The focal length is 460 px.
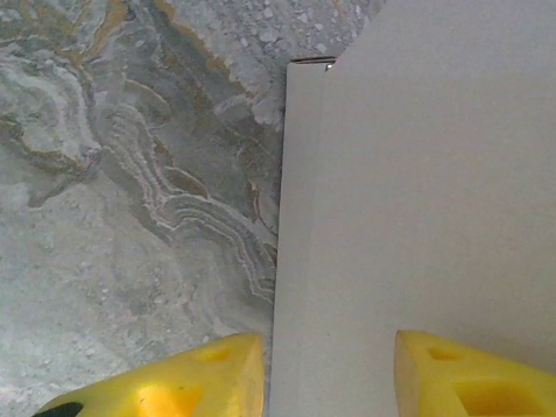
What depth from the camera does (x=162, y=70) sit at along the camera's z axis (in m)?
0.14

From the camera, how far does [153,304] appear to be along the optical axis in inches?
6.04

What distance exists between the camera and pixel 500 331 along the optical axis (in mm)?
84

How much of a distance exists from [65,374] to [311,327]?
7.5cm

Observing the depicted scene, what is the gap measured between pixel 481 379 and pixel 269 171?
0.360 ft

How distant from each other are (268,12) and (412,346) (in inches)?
4.61

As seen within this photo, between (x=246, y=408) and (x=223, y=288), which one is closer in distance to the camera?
(x=246, y=408)

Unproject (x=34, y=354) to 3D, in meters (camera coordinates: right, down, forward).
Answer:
(-0.069, 0.041, 0.138)

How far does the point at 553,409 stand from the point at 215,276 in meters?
0.12

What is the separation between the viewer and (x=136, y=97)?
135mm

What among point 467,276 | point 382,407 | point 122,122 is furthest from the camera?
point 122,122

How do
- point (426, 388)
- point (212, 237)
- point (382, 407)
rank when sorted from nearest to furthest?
point (426, 388), point (382, 407), point (212, 237)

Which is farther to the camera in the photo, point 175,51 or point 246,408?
point 175,51

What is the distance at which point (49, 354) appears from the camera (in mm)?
140

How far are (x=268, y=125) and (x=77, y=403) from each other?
4.37 inches

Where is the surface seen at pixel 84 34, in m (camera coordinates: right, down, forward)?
(-0.052, -0.047, 0.124)

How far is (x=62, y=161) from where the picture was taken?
0.13m

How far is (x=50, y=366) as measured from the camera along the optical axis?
14.1cm

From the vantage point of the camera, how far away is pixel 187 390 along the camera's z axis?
7.3 centimetres

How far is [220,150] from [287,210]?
3.2cm

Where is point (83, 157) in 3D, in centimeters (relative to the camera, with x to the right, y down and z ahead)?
(-5.4, -1.4, 13.2)

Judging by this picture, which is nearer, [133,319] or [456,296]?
[456,296]

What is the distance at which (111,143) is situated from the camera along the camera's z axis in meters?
0.14
